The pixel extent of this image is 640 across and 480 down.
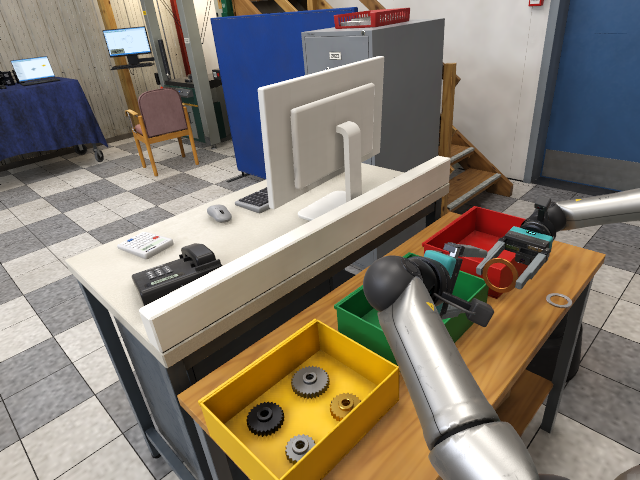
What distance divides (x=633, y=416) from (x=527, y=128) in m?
2.409

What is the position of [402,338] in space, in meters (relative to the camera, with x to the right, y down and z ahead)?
(0.083, 0.099, 0.435)

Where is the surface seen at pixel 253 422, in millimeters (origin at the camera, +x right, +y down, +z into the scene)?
(-125, 344, 817)

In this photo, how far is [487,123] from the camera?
363.0 cm

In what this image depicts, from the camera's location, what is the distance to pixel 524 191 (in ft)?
11.304

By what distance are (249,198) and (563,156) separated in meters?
2.994

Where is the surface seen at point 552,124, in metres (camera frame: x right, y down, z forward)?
(1.839, -0.914, 3.431)

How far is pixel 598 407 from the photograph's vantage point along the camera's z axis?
1.669m

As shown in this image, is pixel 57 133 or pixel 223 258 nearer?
pixel 223 258

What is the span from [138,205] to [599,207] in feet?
12.122

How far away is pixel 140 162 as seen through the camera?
499.3cm

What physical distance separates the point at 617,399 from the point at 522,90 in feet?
8.024

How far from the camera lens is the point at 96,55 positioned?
548.3 centimetres

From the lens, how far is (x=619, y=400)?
168.9 centimetres

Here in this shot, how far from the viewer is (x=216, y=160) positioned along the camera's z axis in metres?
4.823

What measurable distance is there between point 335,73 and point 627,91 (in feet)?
9.253

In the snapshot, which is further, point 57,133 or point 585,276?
point 57,133

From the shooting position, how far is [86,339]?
89.76 inches

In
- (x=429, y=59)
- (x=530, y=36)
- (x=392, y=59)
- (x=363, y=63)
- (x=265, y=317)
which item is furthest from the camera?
(x=530, y=36)

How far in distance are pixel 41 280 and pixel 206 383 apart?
97.71 inches

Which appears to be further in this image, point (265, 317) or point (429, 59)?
point (429, 59)

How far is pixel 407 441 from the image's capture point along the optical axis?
778mm

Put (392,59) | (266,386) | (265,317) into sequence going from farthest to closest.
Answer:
1. (392,59)
2. (265,317)
3. (266,386)
